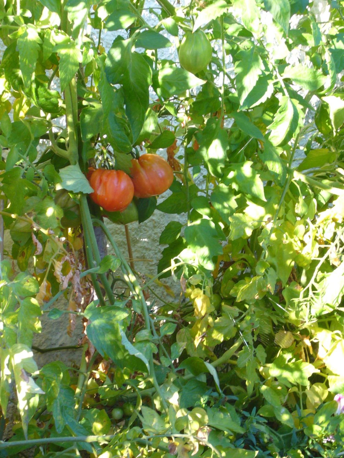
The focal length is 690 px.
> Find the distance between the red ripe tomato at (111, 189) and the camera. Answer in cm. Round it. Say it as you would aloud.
One hundred twenty-one centimetres.
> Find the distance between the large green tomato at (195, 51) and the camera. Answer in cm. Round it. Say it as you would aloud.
One hundred nine centimetres.
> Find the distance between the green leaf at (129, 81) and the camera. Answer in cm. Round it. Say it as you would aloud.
One hundred five centimetres.
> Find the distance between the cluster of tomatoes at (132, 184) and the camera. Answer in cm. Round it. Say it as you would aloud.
One hundred twenty-six centimetres.
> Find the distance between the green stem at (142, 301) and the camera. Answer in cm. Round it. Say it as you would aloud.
One hundred sixteen centimetres.
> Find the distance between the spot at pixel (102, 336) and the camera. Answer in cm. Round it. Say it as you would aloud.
One hundred three centimetres.
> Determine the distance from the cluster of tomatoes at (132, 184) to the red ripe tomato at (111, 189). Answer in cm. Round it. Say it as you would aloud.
Six centimetres.
